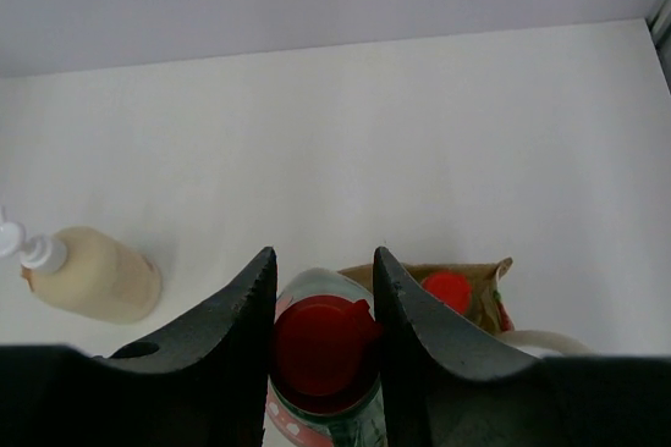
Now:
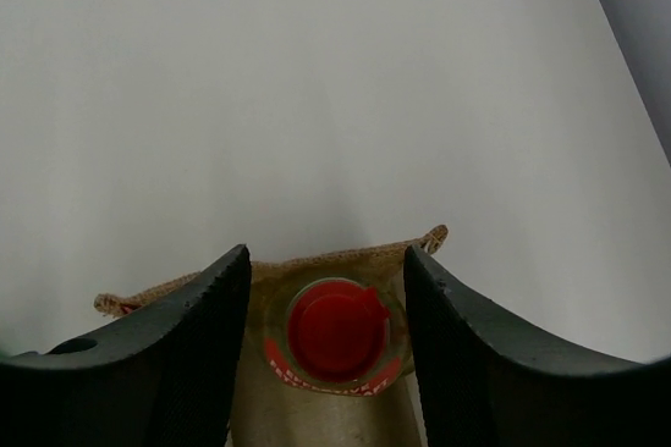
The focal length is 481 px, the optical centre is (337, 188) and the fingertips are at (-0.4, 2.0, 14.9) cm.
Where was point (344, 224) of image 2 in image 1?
[450, 245]
